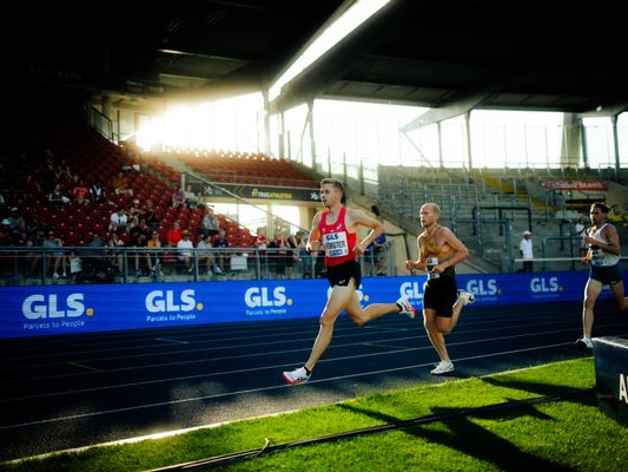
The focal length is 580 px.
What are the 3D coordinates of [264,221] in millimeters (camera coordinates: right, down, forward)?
(-2021, -603, 23783)

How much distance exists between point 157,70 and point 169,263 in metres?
19.1

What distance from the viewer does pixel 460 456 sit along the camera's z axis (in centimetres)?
379

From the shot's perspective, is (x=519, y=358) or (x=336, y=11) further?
(x=336, y=11)

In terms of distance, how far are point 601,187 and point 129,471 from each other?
37562 mm

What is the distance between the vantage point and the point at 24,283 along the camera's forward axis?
13253 mm

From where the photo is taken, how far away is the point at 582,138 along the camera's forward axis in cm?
3909

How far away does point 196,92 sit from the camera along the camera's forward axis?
3183 centimetres

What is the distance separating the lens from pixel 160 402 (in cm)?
594

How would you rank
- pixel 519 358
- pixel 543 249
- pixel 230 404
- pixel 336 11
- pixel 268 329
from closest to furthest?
pixel 230 404
pixel 519 358
pixel 268 329
pixel 543 249
pixel 336 11

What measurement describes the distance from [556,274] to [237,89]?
69.7 feet

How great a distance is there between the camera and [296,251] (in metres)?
17.2

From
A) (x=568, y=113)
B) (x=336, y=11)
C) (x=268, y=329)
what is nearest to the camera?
(x=268, y=329)

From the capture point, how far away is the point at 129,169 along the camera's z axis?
916 inches

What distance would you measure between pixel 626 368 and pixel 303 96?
30889 millimetres

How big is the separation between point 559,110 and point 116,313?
34.7 metres

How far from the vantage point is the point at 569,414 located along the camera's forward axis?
4.59 meters

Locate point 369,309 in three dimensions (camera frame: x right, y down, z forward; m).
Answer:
(0.68, 0.91, 7.15)

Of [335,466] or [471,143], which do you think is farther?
[471,143]

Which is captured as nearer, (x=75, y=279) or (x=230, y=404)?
(x=230, y=404)

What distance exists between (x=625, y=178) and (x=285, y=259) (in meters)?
29.5

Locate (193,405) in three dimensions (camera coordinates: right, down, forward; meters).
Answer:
(-1.18, 1.67, 5.75)

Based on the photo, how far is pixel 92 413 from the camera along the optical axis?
5601 millimetres
